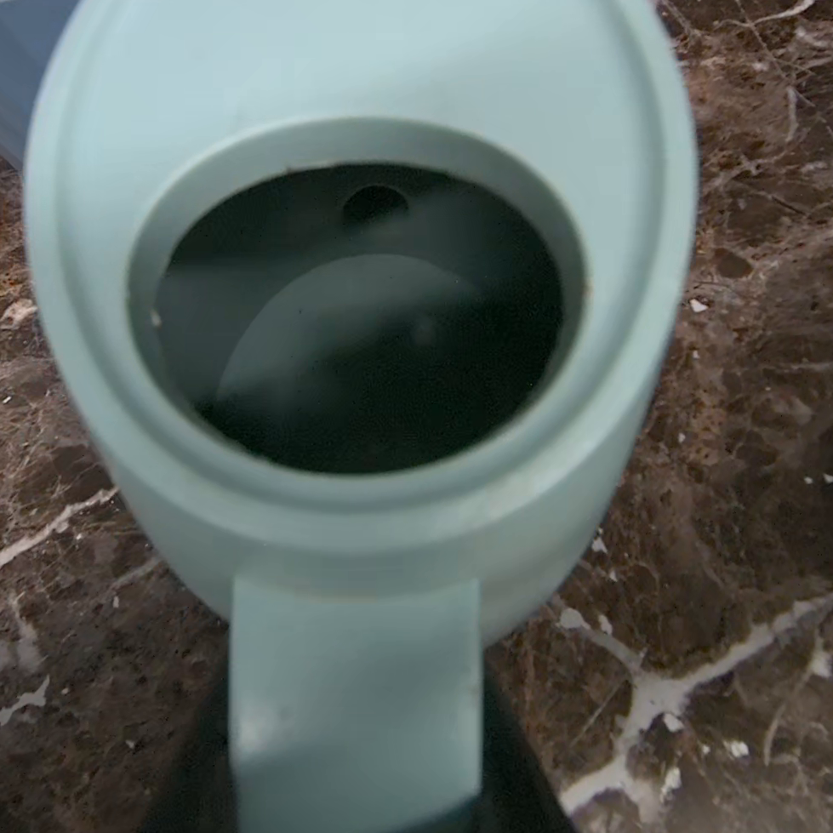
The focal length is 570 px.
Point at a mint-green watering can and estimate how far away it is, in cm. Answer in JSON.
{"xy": [328, 46], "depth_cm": 7.7}
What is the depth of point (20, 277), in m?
0.272
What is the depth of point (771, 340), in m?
0.249
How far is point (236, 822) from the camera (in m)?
0.063
